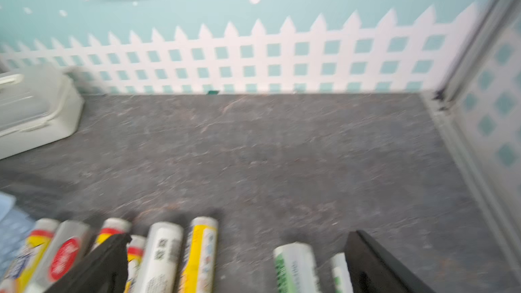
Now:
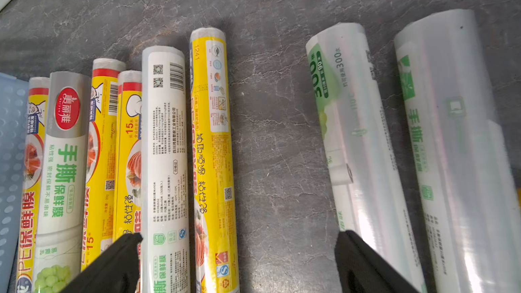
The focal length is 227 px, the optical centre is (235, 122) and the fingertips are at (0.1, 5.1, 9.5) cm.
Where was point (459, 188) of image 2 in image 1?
out of view
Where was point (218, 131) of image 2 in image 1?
out of view
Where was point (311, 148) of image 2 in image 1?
out of view
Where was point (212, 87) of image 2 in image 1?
[202, 269]
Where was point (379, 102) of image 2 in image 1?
out of view
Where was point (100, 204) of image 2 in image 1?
out of view
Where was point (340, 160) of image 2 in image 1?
out of view
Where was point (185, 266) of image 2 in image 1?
out of view
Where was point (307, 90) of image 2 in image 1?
[274, 286]
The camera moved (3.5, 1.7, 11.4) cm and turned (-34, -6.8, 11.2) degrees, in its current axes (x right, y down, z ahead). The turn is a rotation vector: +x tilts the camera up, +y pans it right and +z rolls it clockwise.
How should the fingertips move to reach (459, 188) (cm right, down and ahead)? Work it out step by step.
Match in image 1: out of view, so can't triangulate
Depth ~ 15.0 cm
Right of the camera ~ 14.9 cm
Down from the camera ~ 4.1 cm
Offset = (right, down, depth) - fingertips = (14.9, 4.1, 15.0) - (0.1, 5.1, 9.5) = (14.8, -1.0, 5.5) cm
Between the fingers? no
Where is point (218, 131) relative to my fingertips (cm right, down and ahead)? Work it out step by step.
Match in image 1: out of view, so can't triangulate
Depth ~ 22.3 cm
Right of the camera = (x - centre x) * depth / focal length = (218 - 235) * 22.3 / 227 = -1.7 cm
Down from the camera = (y - centre y) * depth / focal length = (131 - 122) * 22.3 / 227 = 0.9 cm
Offset = (right, down, depth) - fingertips = (-1.7, 0.9, 22.3) - (0.1, 5.1, 9.5) = (-1.8, -4.2, 12.8) cm
Between the fingers? no
